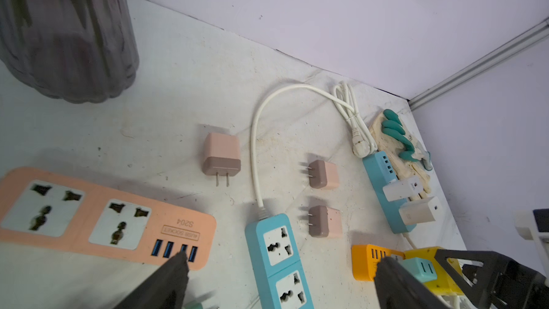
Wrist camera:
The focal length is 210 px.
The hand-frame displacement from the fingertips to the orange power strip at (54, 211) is 17.5 cm to the left, 2.1 cm down and 5.8 cm forward.
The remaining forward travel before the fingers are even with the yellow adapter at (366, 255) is 15.6 cm.
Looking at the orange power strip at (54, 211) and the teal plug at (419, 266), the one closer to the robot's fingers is the orange power strip.
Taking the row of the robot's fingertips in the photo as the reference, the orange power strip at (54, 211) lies above it.
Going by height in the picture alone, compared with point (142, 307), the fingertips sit higher.
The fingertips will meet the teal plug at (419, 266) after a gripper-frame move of 20.1 cm to the right, 19.6 cm down and 14.0 cm forward.
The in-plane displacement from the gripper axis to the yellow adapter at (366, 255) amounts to 12.7 cm to the right and 19.3 cm down.
